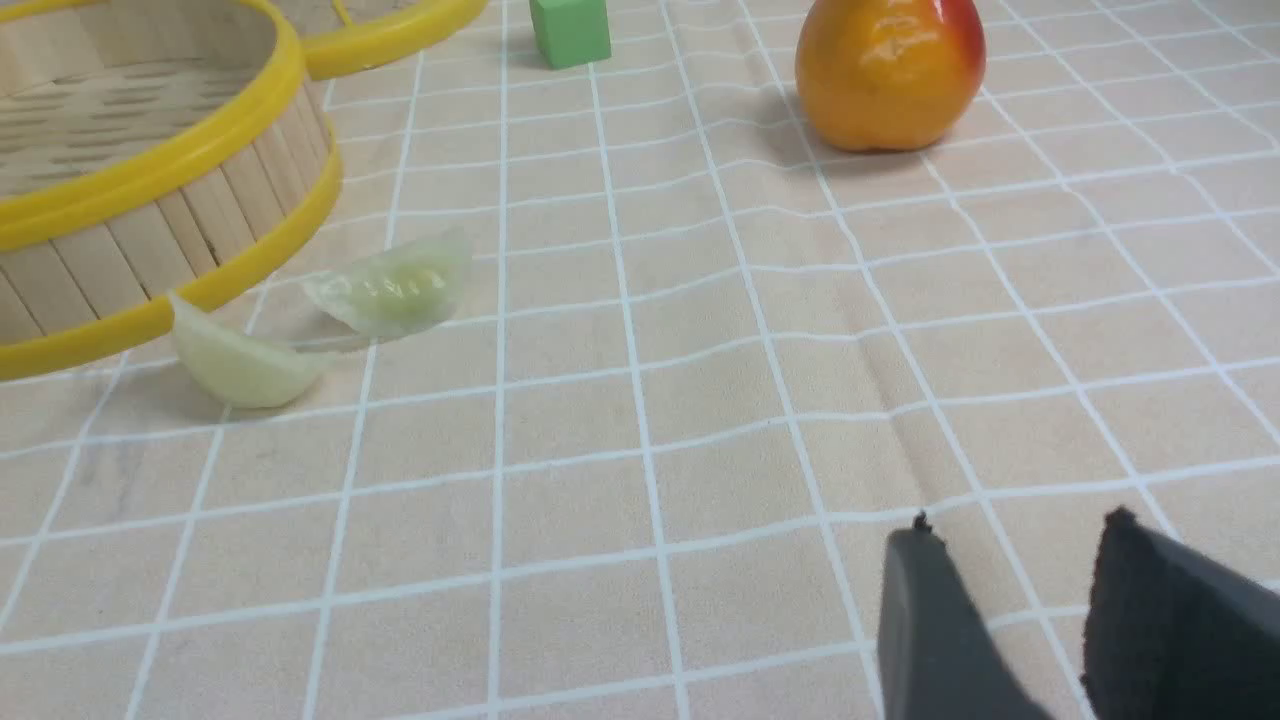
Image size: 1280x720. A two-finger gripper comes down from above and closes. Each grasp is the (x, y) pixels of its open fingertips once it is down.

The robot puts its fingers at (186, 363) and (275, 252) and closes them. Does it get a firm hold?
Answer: No

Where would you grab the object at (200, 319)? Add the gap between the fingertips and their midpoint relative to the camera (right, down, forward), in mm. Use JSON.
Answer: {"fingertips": [[223, 419], [276, 337]], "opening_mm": 41, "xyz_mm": [-143, 0, 320]}

